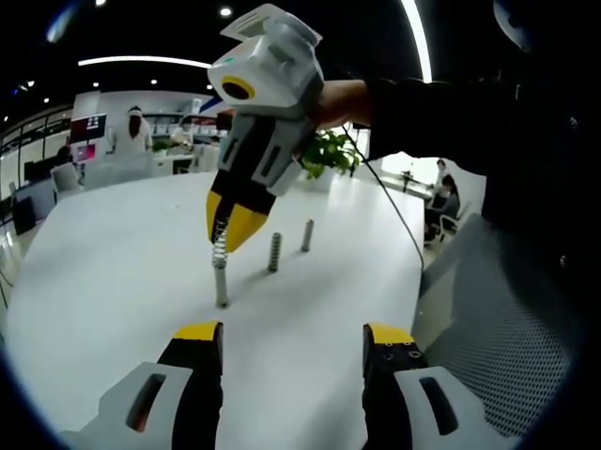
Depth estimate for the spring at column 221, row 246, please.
The spring at column 221, row 246 sits about 6.9 in away.
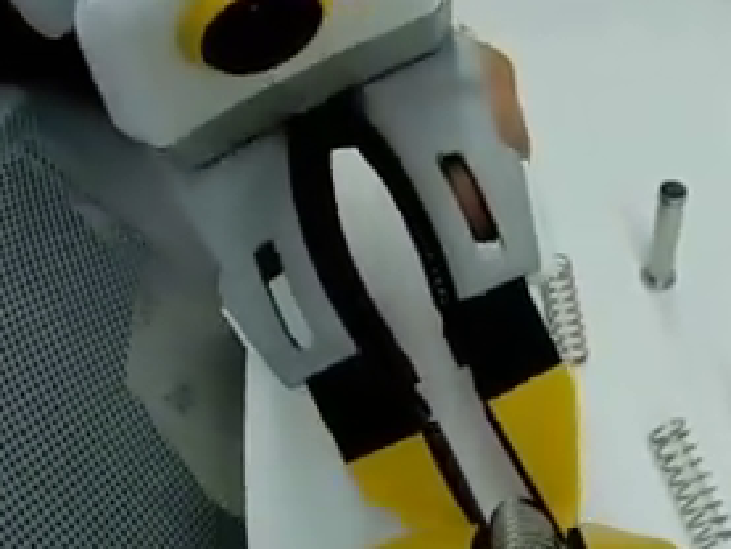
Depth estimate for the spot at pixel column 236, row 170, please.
The spot at pixel column 236, row 170 sits about 5.3 in away.
